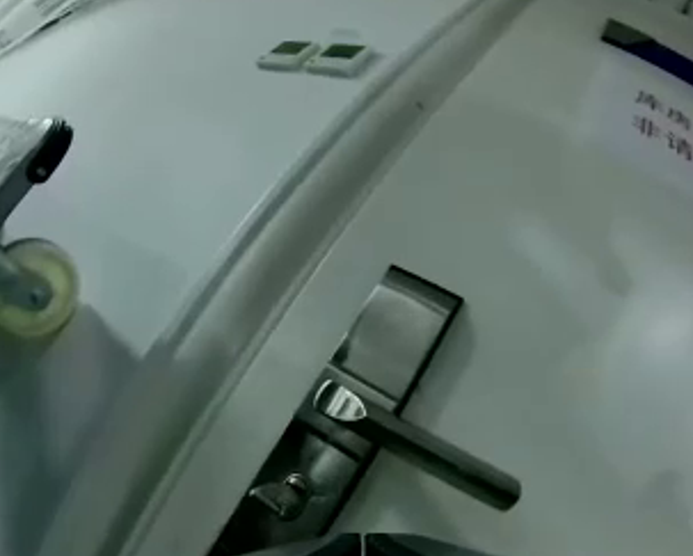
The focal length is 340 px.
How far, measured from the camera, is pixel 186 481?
233mm

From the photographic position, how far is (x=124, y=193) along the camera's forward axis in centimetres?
48.9

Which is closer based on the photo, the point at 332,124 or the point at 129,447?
the point at 129,447

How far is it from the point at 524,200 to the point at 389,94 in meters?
0.226

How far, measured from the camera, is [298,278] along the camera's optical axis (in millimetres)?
318

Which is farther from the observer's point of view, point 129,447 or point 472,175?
point 472,175

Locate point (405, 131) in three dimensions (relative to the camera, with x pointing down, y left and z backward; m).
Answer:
(-0.169, -0.066, -0.394)

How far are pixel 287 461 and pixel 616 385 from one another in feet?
0.869

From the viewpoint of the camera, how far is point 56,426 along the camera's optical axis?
0.316m

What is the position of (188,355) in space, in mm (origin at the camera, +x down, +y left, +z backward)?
(68, 148, -300)

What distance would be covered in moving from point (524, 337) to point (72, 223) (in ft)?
2.128

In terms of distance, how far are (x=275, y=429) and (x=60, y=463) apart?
29.4cm

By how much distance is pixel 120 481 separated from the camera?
0.807 ft

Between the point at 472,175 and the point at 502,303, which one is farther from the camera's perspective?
the point at 472,175

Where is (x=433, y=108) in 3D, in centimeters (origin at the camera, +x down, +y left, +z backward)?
(-20.7, -10.2, -40.8)

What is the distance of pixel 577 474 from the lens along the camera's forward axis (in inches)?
7.67

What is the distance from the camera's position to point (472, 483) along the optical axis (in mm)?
153

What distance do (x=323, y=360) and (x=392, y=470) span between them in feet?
0.328

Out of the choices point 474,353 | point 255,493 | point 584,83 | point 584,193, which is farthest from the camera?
point 584,83

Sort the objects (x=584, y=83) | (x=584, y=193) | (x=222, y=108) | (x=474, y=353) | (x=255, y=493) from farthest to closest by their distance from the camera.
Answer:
(x=222, y=108) > (x=584, y=83) > (x=584, y=193) > (x=474, y=353) > (x=255, y=493)

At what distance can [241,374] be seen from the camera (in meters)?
0.276

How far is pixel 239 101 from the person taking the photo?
0.543 meters

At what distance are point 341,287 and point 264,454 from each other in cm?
15.2
